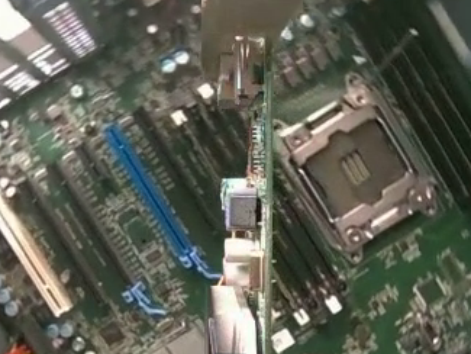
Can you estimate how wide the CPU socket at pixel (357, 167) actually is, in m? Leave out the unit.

0.077

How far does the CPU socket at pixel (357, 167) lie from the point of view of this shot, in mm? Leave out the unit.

355

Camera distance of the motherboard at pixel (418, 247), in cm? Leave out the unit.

35.9

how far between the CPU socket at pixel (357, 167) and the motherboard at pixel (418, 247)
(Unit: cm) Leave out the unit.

6.4

